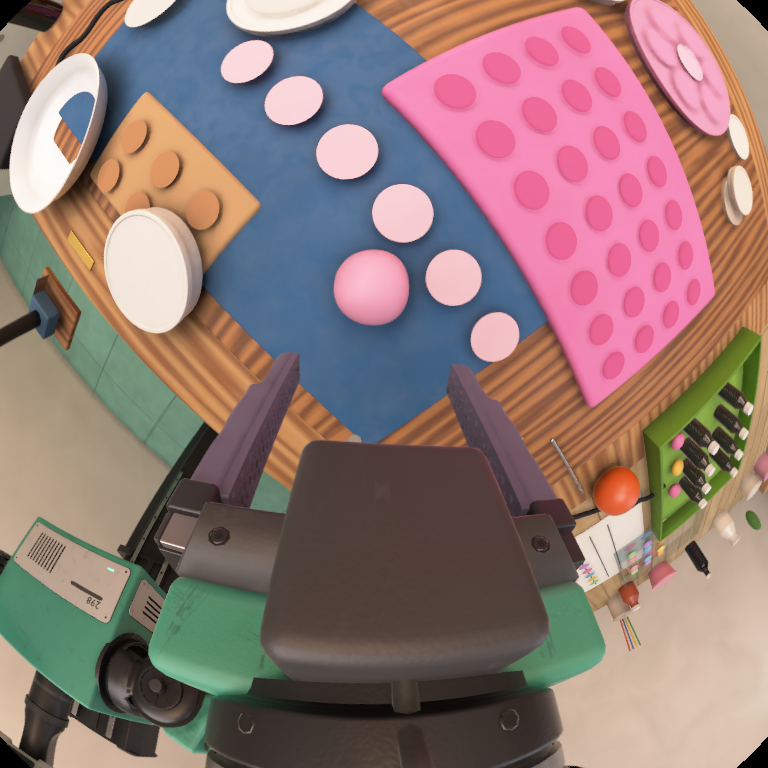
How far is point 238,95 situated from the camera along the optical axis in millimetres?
210

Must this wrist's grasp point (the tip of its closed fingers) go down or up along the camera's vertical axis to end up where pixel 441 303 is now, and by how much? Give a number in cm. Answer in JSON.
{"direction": "up", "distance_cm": 8.3}

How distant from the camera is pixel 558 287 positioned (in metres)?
0.31

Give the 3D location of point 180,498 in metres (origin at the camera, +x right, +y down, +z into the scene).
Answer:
(-0.052, 0.029, 0.065)

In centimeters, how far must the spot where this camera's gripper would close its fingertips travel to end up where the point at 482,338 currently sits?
21.2

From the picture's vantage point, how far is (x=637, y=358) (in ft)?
1.17

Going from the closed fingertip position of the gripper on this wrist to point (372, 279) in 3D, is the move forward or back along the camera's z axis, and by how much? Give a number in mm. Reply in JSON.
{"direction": "forward", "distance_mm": 112}

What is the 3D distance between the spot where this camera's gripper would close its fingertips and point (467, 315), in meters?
0.21

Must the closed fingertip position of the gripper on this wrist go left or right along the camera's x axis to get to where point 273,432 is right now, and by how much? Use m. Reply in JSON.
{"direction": "left", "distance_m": 0.038}

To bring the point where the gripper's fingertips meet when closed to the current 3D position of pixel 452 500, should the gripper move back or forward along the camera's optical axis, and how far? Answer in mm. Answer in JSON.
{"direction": "back", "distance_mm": 128}

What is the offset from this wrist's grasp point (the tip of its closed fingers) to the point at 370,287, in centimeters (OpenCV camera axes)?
(-0.8, -8.3, 11.3)

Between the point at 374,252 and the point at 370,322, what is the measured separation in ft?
0.23

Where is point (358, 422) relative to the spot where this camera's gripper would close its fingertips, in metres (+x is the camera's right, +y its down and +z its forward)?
(-0.028, 0.057, 0.239)

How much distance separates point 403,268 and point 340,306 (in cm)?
7.3

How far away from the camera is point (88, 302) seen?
3.238ft

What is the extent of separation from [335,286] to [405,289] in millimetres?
70

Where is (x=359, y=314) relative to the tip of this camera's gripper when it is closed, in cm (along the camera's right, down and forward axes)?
(-1.9, -6.1, 13.1)

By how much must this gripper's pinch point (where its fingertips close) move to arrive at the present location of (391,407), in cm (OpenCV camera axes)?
(1.4, 3.6, 22.9)

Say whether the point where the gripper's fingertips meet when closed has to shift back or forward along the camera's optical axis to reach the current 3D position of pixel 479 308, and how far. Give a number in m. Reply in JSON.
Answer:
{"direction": "forward", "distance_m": 0.170}

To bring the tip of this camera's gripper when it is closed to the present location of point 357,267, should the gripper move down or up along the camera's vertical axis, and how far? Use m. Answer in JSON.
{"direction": "up", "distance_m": 0.103}
